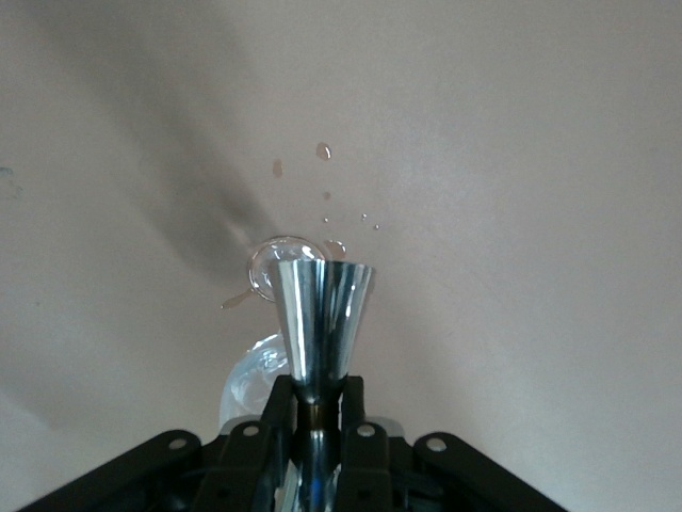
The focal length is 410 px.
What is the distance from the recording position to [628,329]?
447 mm

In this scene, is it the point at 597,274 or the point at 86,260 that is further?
the point at 597,274

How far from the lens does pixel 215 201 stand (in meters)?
0.32

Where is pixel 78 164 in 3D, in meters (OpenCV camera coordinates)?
(-0.191, -0.069, 0.293)

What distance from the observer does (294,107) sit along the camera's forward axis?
0.29 metres

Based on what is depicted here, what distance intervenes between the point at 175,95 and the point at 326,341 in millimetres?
221

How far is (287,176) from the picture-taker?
12.42 inches

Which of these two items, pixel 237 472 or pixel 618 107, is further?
pixel 618 107

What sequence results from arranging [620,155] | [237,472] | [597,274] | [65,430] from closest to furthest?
[237,472] → [620,155] → [597,274] → [65,430]

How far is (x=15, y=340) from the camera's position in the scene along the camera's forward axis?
0.37 meters

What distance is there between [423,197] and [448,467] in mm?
260

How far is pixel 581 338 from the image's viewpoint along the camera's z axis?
0.45 m

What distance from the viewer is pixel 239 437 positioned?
0.12m

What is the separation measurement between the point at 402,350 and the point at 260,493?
0.35 m

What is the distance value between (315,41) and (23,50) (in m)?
0.18

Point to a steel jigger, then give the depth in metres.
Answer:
[320, 319], 0.141 metres

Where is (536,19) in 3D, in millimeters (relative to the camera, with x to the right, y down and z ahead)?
(129, -161, 274)

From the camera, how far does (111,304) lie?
36.1 centimetres
